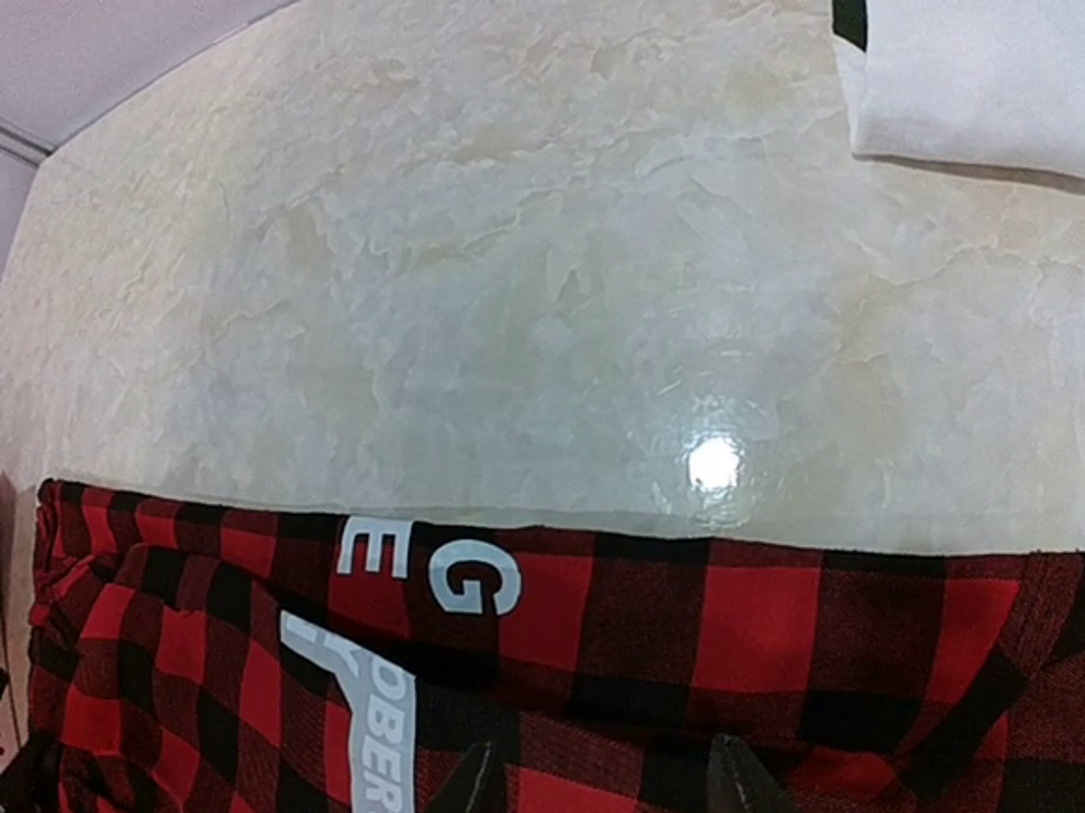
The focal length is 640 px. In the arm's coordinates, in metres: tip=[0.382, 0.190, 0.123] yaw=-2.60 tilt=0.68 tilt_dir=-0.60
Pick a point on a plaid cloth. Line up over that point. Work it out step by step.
Plaid cloth: at (944, 711)
Going straight down, the gripper lands at: (709, 666)
Offset right in the picture ≈ 0.071 m
Offset up in the picture ≈ -0.015 m
Picture right, in the arm's axes = (cos(yaw), sin(yaw)) = (cos(-2.60), sin(-2.60)) = (-0.857, -0.516)
Picture up, in the arm's axes = (-sin(yaw), cos(yaw)) = (0.516, -0.857)
Move = offset right * picture right + offset up * picture up = 0.071 * (-0.857, -0.516) + (-0.015) * (0.516, -0.857) = (-0.069, -0.024) m
New position = tip + move = (0.382, 0.190) + (-0.069, -0.024) = (0.313, 0.166) m
Length of the move = sqrt((-0.069)^2 + (-0.024)^2) = 0.073 m
Already lined up (within 0.02 m)? 0.073 >= 0.02, so no
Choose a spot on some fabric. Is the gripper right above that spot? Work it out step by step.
Fabric: at (1072, 88)
Going straight down, the gripper lands at: (709, 666)
Offset right in the picture ≈ 0.151 m
Offset up in the picture ≈ 0.182 m
Picture right, in the arm's axes = (cos(yaw), sin(yaw)) = (cos(-2.60), sin(-2.60)) = (-0.857, -0.516)
Picture up, in the arm's axes = (-sin(yaw), cos(yaw)) = (0.516, -0.857)
Move = offset right * picture right + offset up * picture up = 0.151 * (-0.857, -0.516) + 0.182 * (0.516, -0.857) = (-0.035, -0.234) m
New position = tip + move = (0.382, 0.190) + (-0.035, -0.234) = (0.347, -0.044) m
Length of the move = sqrt((-0.035)^2 + (-0.234)^2) = 0.237 m
Lined up (within 0.02 m)? 0.237 >= 0.02, so no
